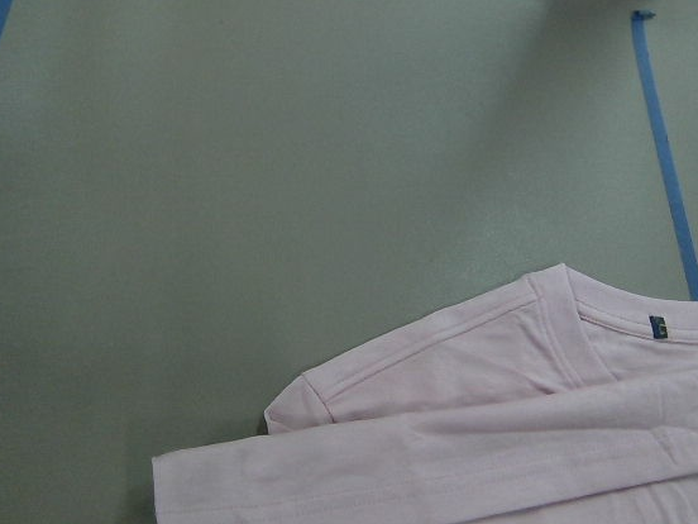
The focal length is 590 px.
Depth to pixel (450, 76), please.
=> about 36.4 cm
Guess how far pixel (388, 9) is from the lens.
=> about 37.7 cm
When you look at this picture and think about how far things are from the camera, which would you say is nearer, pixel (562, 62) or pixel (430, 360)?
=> pixel (430, 360)
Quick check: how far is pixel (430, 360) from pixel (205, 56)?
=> about 21.3 cm
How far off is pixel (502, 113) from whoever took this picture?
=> about 35.8 cm
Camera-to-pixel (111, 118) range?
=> about 31.2 cm
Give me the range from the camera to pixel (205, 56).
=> about 33.9 cm
